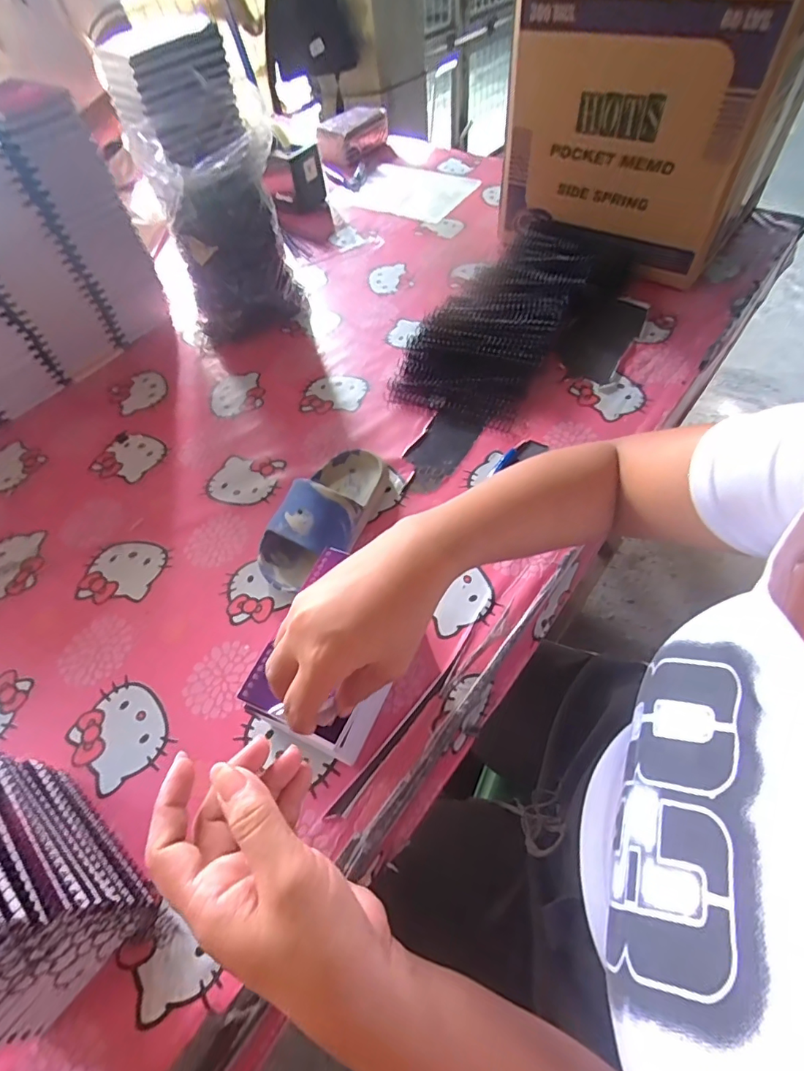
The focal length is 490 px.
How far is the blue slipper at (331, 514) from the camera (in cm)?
48.2
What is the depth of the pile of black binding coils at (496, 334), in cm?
63.8
